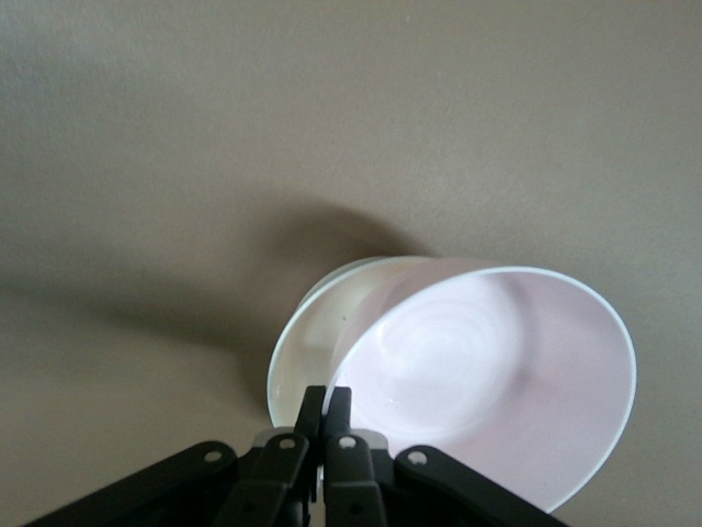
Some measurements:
Prompt: Are the camera and the small round glossy white bowl @ (313, 342) separated by more than 9.9cm? (Y/N)
Response: Y

Prompt: Can you tell me which is farther away, the point at (446, 461) or the point at (540, 29)?
Response: The point at (540, 29).

Prompt: Tell me which of the point at (459, 100) and the point at (593, 337) sits nearer to the lens.
Response: The point at (593, 337) is closest.

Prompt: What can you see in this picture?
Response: A black gripper is at the rim of a pale pinkish bowl or cup, with a cream-coloured one beside it, on a plain greyish-beige surface.

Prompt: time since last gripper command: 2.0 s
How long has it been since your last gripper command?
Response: It has been 2.0 s since the last gripper command.

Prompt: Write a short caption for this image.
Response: A black gripper meets two pale, round containers on a plain surface.

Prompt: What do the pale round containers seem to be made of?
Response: They look like smooth plastic, though I can't be certain from the picture.

